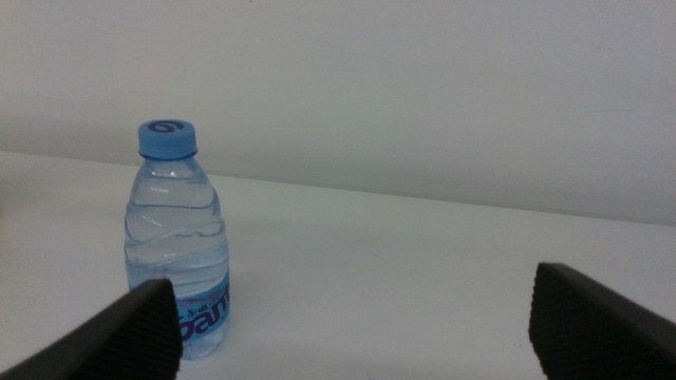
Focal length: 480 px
How far off is the surface at column 165, row 50 from whoever took this picture? Answer: 591 millimeters.
What's the depth to the surface at column 24, row 112? Answer: 639 millimeters.
Taking depth into account, what's the distance between the surface at column 590, row 202 and the surface at column 303, row 119? Answer: 393 millimeters.
